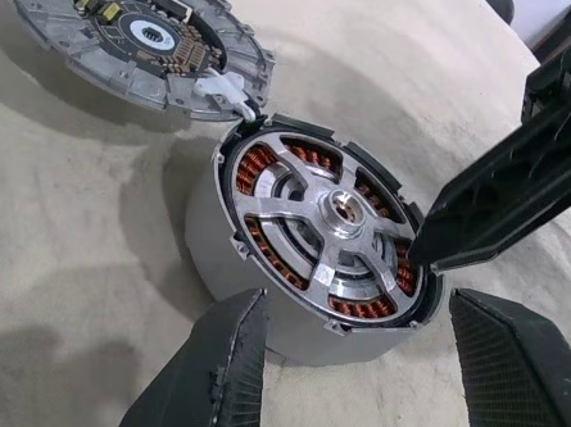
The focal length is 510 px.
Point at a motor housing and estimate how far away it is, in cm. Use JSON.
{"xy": [217, 253], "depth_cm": 14.2}
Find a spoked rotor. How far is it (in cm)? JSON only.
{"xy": [327, 232], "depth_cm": 16.0}
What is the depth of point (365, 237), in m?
0.170
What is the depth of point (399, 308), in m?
0.162
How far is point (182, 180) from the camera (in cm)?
17.3
